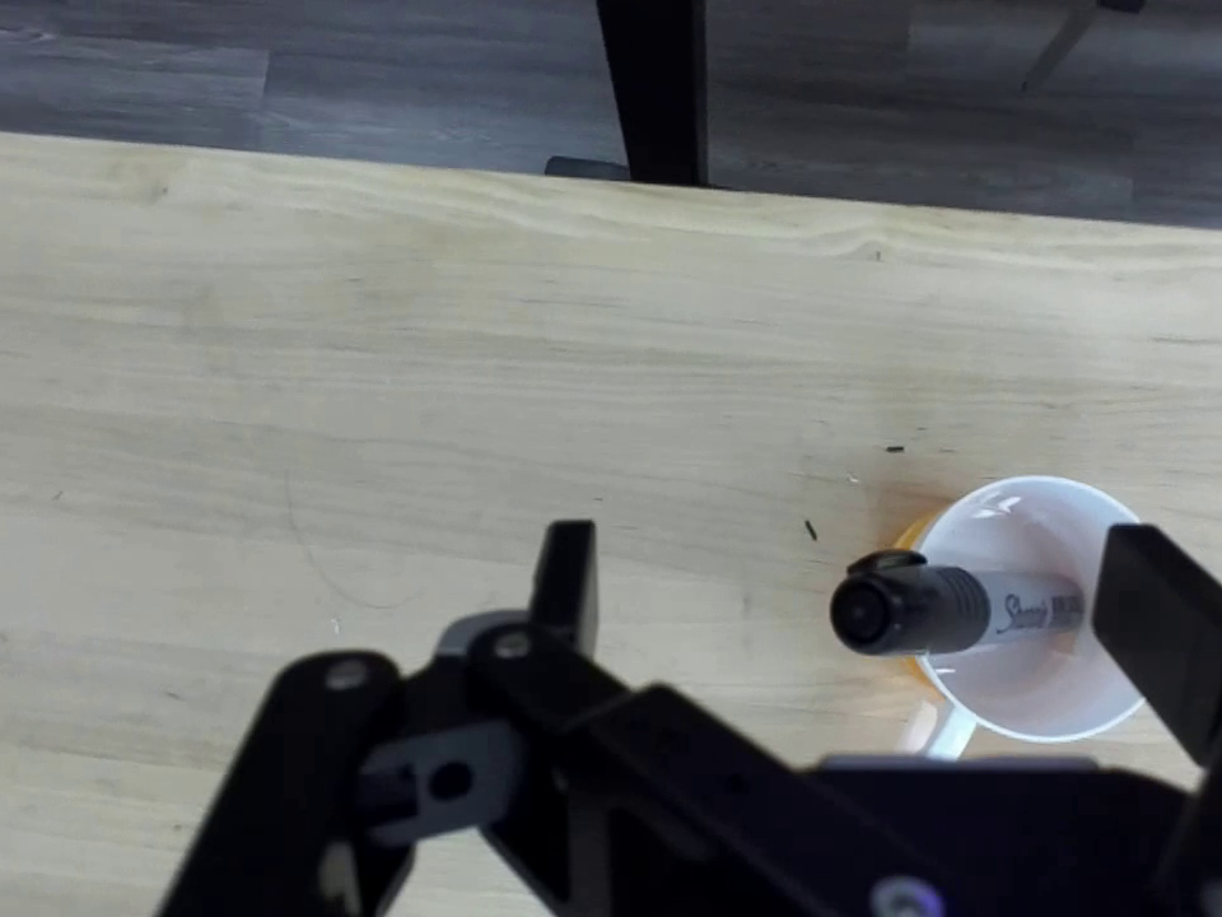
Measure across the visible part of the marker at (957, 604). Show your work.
Real span ~ 2.1 cm
Edges: (957, 567), (957, 651)
Apparent span = 651 - 567 = 84 px
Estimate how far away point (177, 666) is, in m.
0.345
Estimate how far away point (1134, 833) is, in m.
0.087
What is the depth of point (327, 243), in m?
0.364
